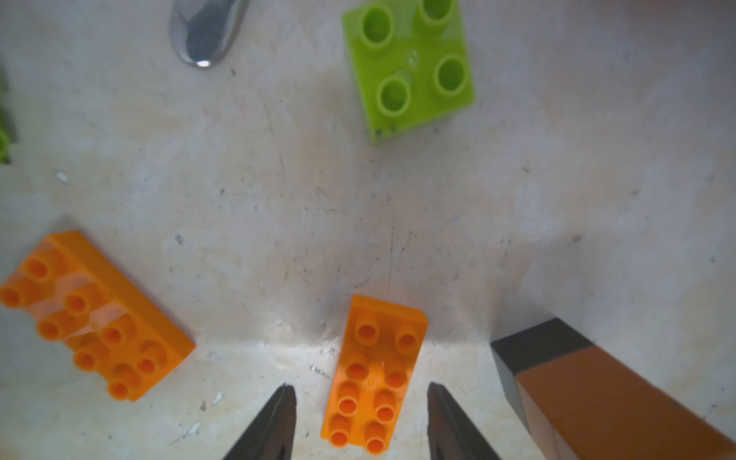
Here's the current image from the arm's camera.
distance the point at [388, 339] and the point at [62, 426]
Answer in inches. Round it. 7 inches.
Would you say the point at [252, 326] lies more than 2.3 inches from where the camera is? Yep.
Tell me the distance from the camera to the point at [592, 56]. Answer in inches. Round it. 4 inches.
